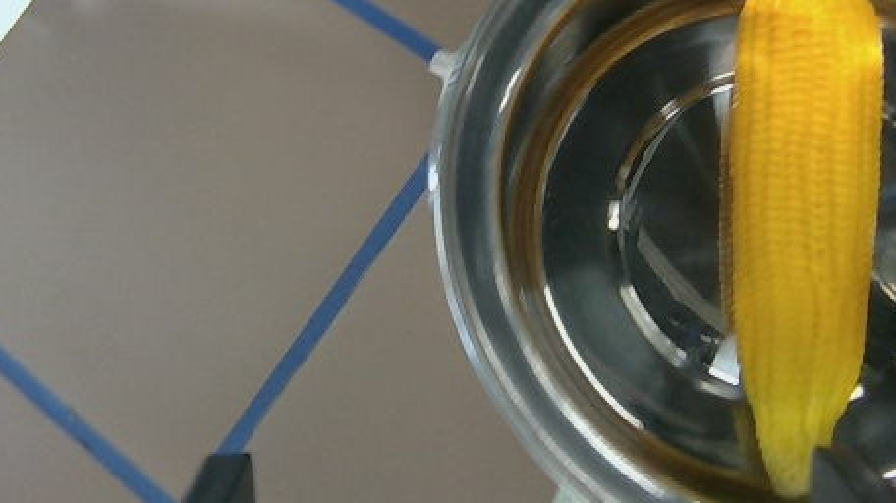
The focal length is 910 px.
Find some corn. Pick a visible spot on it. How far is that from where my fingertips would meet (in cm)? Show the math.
Where the fingertips would meet: pixel (523, 471), depth ≈ 16.0 cm
Corn: pixel (808, 101), depth ≈ 31.2 cm
Ahead = object depth - fingertip depth = 31.2 - 16.0 = 15.2 cm
Right of the fingertips ≈ 10.9 cm
Down from the fingertips ≈ -7.2 cm
Total distance = √(ahead² + right² + down²) = √(15.2² + 10.9² + (-7.2)²) = 20.0 cm
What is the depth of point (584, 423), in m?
0.271
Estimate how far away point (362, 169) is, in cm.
43.0
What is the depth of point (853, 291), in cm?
30.1
